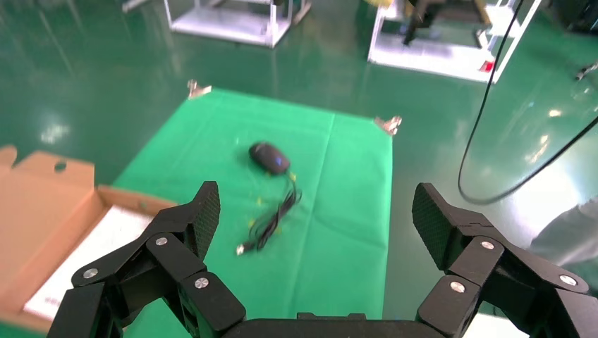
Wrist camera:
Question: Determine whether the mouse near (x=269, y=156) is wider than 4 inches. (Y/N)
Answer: N

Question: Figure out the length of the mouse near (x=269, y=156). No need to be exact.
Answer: 4 inches

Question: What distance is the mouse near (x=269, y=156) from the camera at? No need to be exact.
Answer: 26 inches

